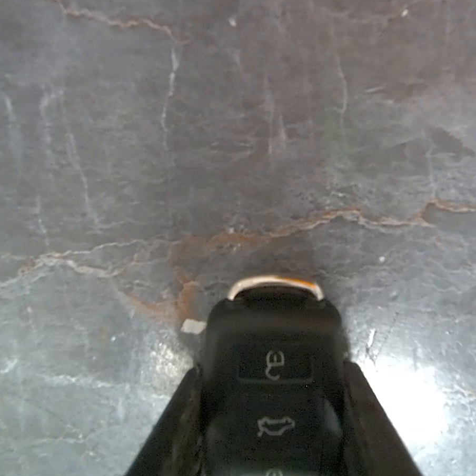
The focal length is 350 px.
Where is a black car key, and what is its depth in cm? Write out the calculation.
Position in the image: (271, 360)
Edges: (202, 398), (342, 398)
Apparent size = 342 - 202 = 140 px
Actual size ≈ 3.0 cm
Depth = focal length * actual size / apparent size = 350 * 3.0 / 140 = 7.5 cm
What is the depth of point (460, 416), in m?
0.098
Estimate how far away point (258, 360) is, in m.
0.076
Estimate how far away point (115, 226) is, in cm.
8.5
